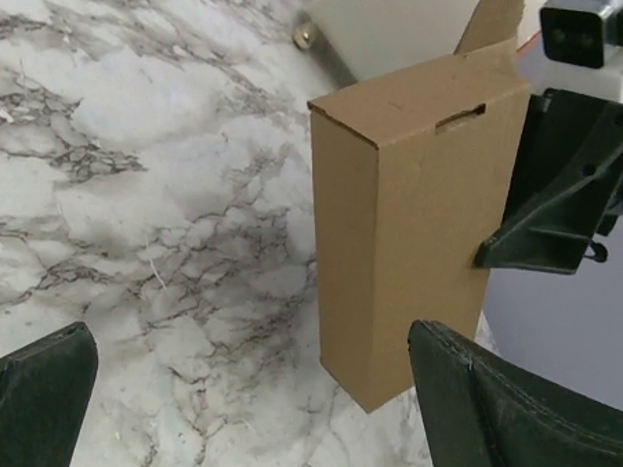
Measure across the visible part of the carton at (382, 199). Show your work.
Physical size ≈ 10.0 cm
Edges: (315, 202), (506, 194)
Size in the image = √((506 - 315)² + (202 - 194)²) = 191 px
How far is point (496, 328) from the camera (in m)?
0.794
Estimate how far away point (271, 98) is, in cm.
52.6
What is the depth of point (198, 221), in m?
0.375
